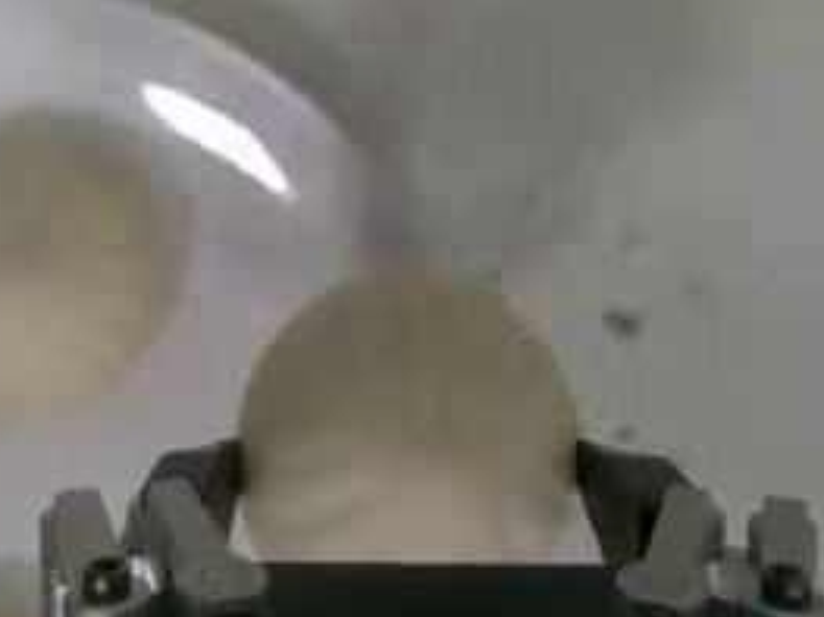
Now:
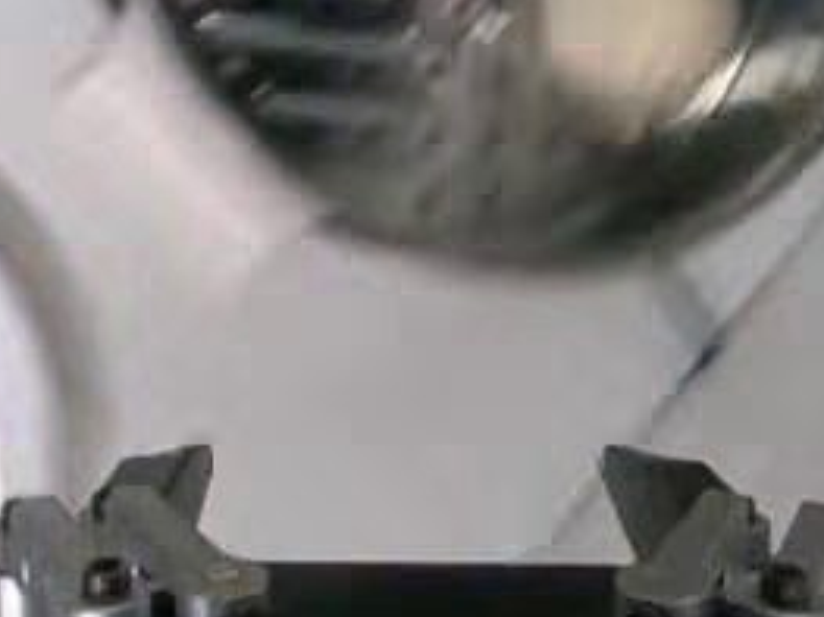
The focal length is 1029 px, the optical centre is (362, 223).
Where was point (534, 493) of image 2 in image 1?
[772, 189]
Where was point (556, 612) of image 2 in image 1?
on the gripper
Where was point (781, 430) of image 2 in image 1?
out of view
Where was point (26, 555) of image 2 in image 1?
on the gripper
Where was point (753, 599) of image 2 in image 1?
on the gripper
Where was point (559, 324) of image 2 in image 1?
out of view
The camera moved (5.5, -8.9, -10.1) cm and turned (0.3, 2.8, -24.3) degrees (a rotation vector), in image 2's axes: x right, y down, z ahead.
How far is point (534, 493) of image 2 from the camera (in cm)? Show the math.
In image 1: (772, 189)
Lens distortion: small
Corrected for the turn = (772, 189) rotated by (-0.3, -2.8, 24.3) degrees = (693, 353)
Shift in x = 693 - 534 = 159 px
Pixels from centre = 693 - 362 = 331 px
Depth = (focal length * move right - pixels from centre * move ahead) / shift = (1029 * 5.5 - 331 * (-10.1)) / 159 = (5659.5 - (-3343.1)) / 159 = 9002.6 / 159 = 56.6 cm
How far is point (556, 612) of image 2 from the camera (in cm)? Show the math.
In image 1: it moves with the camera, so can't triangulate
Depth by eye ~ 15.4 cm
